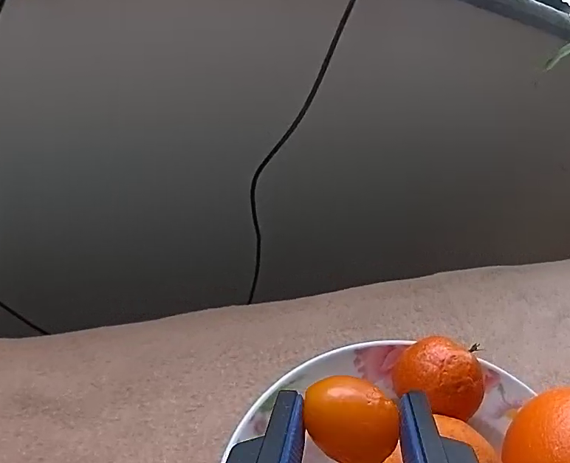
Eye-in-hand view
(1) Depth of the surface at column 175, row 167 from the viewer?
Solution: ~13.0 inches
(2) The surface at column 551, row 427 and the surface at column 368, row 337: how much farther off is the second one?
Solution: ~4.2 inches
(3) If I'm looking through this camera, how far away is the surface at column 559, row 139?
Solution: ~18.3 inches
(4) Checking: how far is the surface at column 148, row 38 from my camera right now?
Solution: ~10.4 inches
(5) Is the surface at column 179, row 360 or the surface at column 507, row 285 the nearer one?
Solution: the surface at column 179, row 360
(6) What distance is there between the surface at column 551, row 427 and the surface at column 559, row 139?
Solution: ~17.4 inches
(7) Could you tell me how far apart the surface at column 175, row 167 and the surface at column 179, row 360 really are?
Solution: ~6.4 inches
